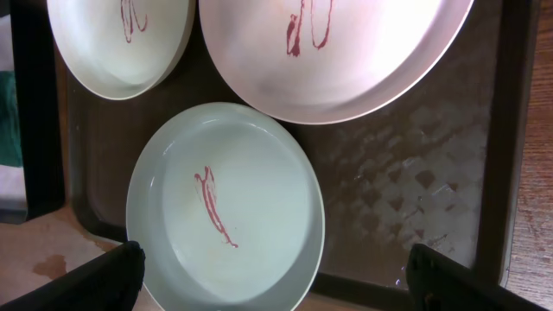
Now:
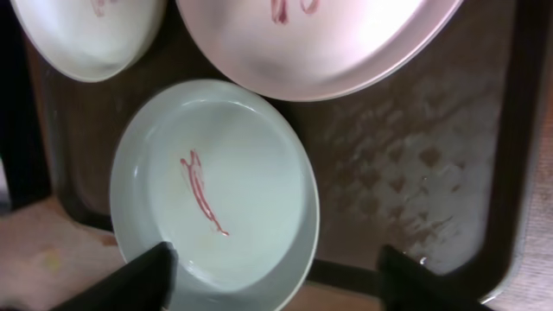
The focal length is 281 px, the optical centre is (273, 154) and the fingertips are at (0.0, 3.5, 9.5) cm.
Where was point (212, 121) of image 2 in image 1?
[227, 140]
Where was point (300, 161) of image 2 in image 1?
[307, 178]
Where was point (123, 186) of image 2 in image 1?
[138, 198]
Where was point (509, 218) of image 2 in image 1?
[497, 237]
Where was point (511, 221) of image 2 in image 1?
[499, 240]
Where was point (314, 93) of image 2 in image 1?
[323, 118]
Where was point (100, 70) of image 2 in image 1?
[124, 90]
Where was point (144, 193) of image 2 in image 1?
[158, 206]
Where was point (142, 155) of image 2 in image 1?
[158, 169]
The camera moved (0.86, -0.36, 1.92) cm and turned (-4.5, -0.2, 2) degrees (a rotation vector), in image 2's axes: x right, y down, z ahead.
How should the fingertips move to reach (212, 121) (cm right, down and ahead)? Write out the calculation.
In image 1: (227, 140)
Lens distortion: small
Without the rotation = (227, 140) rotated by (4.5, 0.2, -2) degrees = (227, 119)
Parallax in x = 227 − 212 = 15 px
Pixels from centre = 227 − 273 = -46 px
Depth = (focal length × move right − pixels from centre × move ahead) ÷ parallax = (281 × 0.86 − (-46) × 1.92) ÷ 15 = (241.66 − (-88.32)) ÷ 15 = 329.98 ÷ 15 = 22.0 cm
Right of the camera = (x − centre x) × depth ÷ focal length = (212 − 273) × 22.0 ÷ 281 = -4.8 cm
Down from the camera = (y − centre y) × depth ÷ focal length = (121 − 154) × 22.0 ÷ 281 = -2.6 cm
Offset = (right, down, depth) − fingertips = (-4.8, -2.6, 22.0) − (0.0, 3.5, 9.5) = (-4.8, -6.1, 12.5) cm
Between the fingers? no
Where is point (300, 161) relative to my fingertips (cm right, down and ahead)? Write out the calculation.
In image 1: (307, 178)
Lens distortion: small
Without the rotation = (307, 178) rotated by (4.5, 0.2, -2) degrees = (308, 155)
Parallax in x = 308 − 300 = 8 px, too small to triangulate
Depth ≈ 19.9 cm
Right of the camera = (x − centre x) × depth ÷ focal length = (300 − 273) × 19.9 ÷ 281 = 1.9 cm
Down from the camera = (y − centre y) × depth ÷ focal length = (161 − 154) × 19.9 ÷ 281 = 0.5 cm
Offset = (right, down, depth) − fingertips = (1.9, 0.5, 19.9) − (0.0, 3.5, 9.5) = (1.9, -3.0, 10.4) cm
Between the fingers? no
